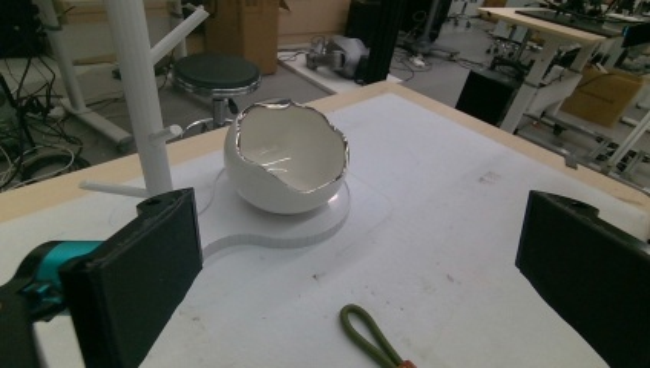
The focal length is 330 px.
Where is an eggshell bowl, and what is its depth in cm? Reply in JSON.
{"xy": [287, 157], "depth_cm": 40.3}
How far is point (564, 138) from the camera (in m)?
2.535
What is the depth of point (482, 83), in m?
2.042
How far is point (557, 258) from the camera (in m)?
0.078
